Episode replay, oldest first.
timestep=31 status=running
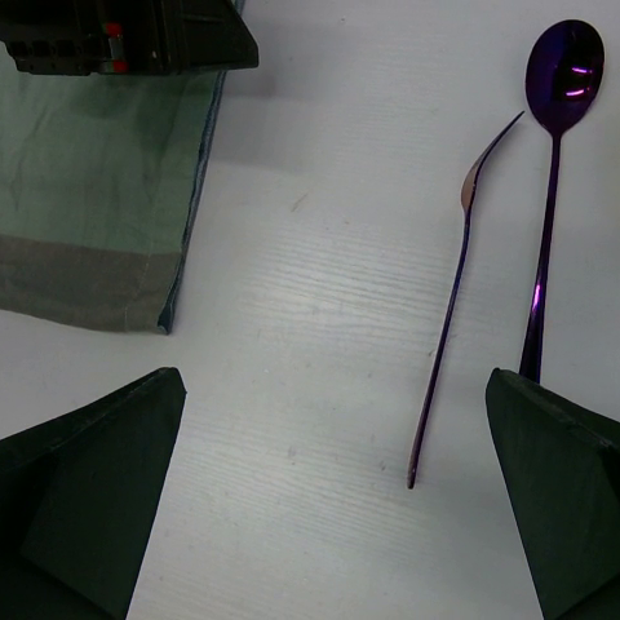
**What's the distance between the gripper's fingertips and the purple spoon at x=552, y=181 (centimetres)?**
19.8 centimetres

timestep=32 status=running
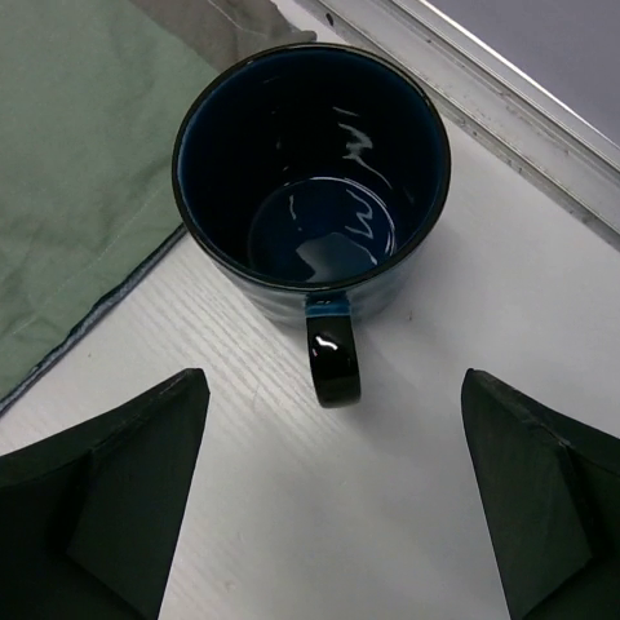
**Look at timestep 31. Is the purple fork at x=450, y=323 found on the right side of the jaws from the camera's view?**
yes

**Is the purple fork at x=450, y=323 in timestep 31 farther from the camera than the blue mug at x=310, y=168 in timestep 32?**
yes

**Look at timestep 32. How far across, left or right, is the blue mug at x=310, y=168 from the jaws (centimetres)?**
1.0 centimetres to the left

